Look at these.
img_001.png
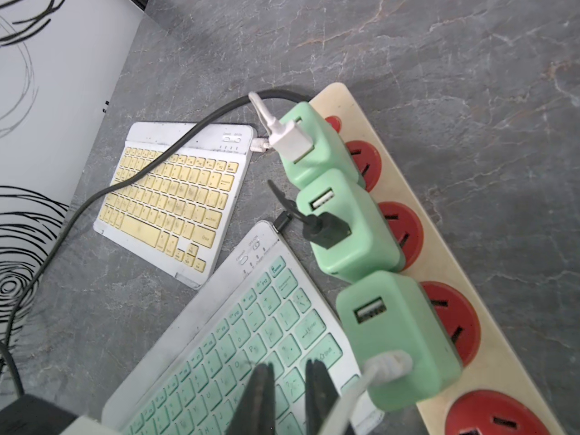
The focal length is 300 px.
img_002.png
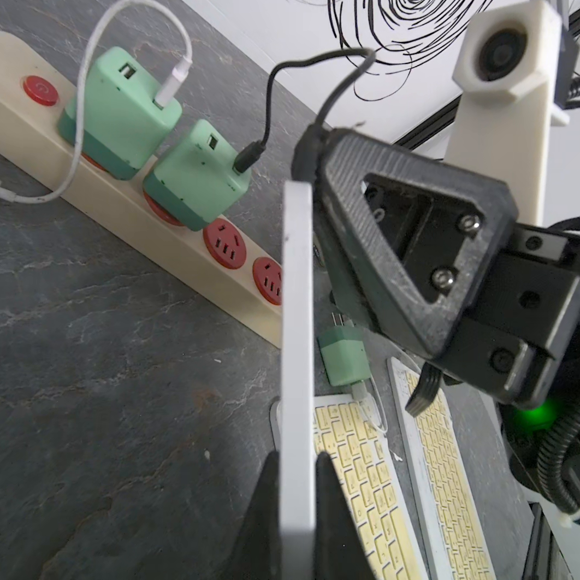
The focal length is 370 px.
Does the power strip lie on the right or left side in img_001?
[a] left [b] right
b

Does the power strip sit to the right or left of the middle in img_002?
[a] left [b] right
a

